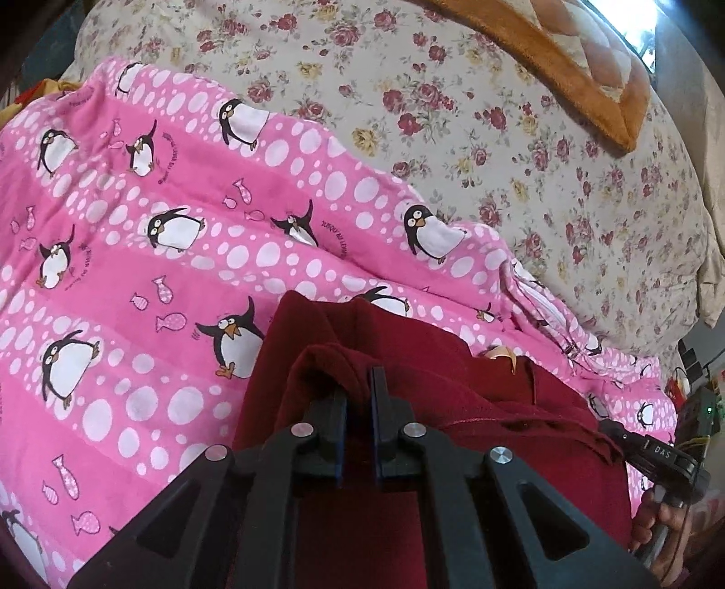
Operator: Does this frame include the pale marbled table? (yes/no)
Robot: No
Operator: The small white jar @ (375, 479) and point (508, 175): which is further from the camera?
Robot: I don't see a small white jar.
